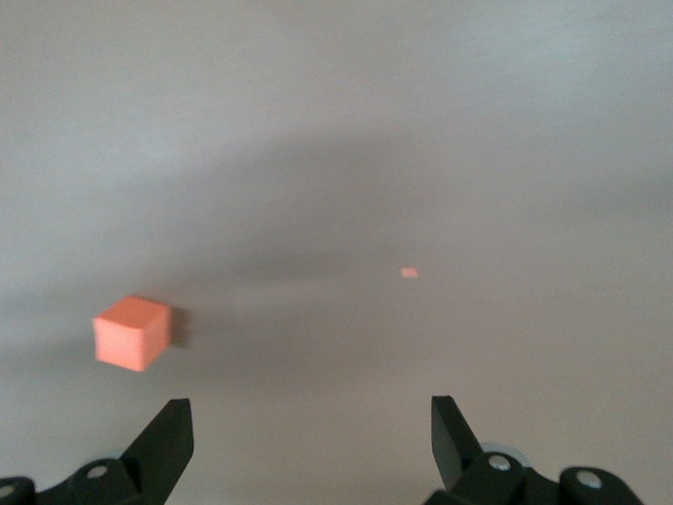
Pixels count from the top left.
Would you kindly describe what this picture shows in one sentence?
An orange cube and a tiny flat orange square sit on a plain grey surface, with the two black fingers of a gripper visible along the bottom edge.
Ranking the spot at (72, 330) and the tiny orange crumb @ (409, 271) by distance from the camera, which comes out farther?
The spot at (72, 330).
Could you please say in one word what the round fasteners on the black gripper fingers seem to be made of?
Metal
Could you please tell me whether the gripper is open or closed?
Open, holding nothing
